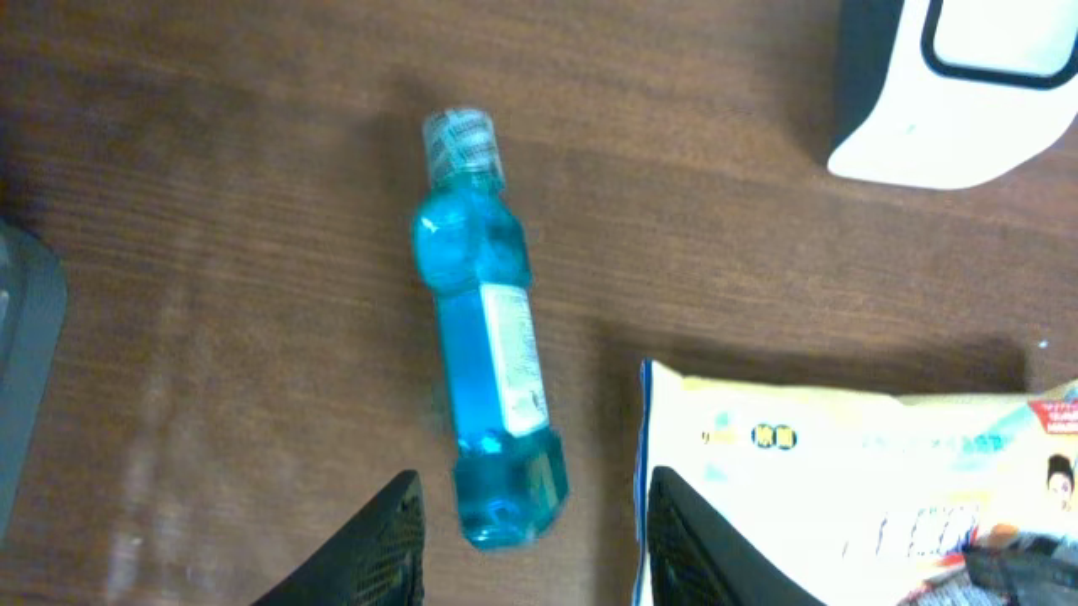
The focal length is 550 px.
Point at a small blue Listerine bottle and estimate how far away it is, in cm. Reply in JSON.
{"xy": [511, 480], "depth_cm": 19.4}
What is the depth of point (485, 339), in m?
0.205
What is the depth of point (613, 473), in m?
0.268
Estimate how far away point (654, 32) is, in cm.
29.9
